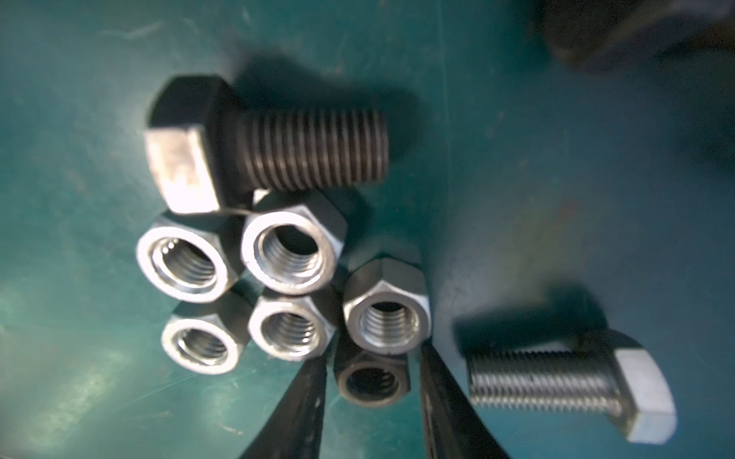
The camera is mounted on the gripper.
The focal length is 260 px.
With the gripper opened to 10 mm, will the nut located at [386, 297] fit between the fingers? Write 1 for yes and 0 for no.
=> 0
